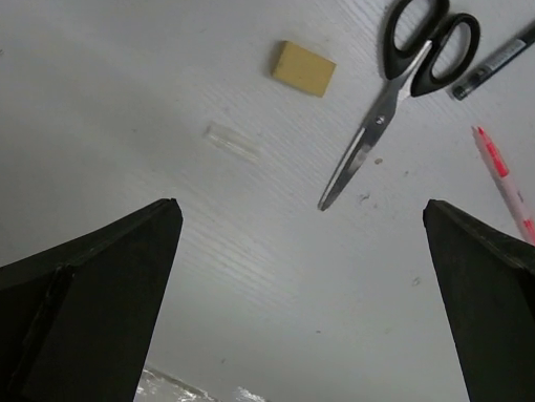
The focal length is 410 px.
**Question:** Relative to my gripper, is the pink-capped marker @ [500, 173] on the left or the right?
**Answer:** right

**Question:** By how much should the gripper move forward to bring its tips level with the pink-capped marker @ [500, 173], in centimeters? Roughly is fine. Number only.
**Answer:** 10

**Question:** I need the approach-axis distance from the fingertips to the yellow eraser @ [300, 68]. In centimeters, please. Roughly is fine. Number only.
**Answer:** 10

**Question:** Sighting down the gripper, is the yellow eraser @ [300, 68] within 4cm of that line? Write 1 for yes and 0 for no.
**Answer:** 1

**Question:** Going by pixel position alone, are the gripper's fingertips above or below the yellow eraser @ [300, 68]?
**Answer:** below

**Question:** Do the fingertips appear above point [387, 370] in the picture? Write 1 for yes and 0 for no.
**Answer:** 1

